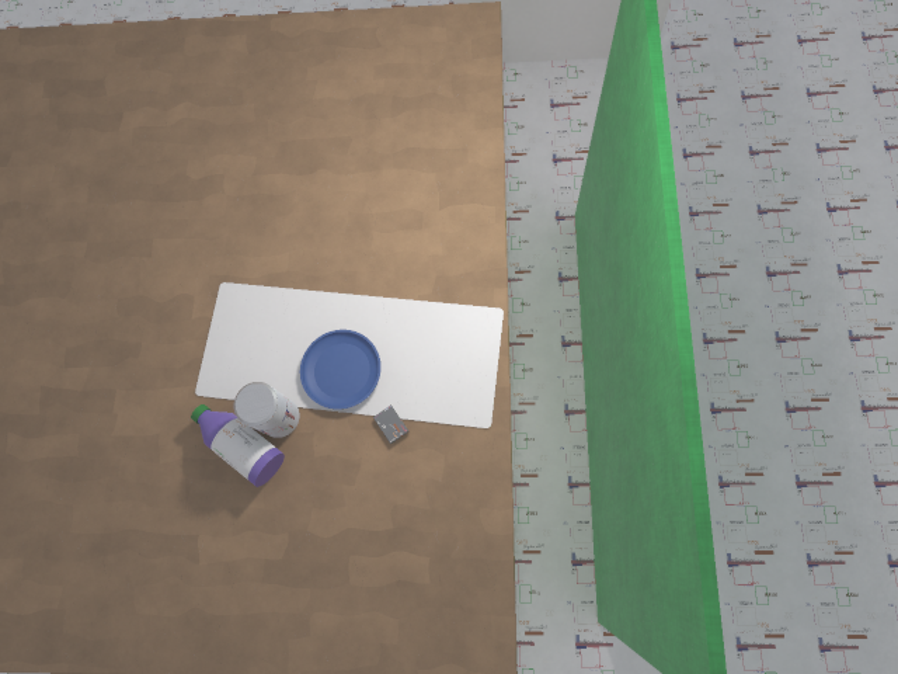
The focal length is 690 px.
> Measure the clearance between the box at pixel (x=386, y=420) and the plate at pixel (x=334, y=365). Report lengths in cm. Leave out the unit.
3
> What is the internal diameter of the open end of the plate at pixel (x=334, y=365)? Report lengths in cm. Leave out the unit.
13
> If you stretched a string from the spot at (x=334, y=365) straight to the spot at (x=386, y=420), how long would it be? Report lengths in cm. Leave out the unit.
13
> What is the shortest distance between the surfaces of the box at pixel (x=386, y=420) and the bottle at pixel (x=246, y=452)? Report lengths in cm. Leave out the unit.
15
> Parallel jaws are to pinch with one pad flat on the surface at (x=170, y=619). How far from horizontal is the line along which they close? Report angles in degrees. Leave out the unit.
90
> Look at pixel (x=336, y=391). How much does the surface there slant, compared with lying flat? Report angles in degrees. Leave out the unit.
1
